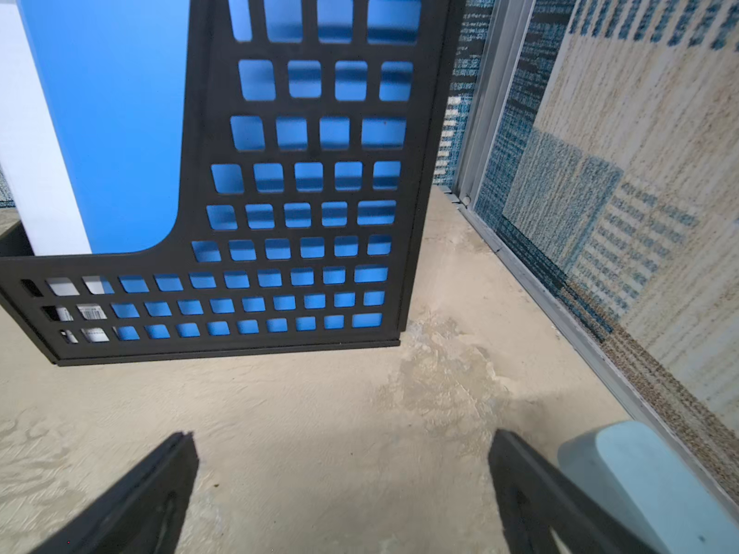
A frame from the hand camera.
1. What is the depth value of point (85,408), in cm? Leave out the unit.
19.3
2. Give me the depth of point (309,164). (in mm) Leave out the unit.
165
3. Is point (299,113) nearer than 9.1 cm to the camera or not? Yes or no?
no
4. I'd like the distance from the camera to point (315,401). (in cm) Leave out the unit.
21.7
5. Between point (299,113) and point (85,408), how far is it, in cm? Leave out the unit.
22.6
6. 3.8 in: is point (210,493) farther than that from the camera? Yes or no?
yes
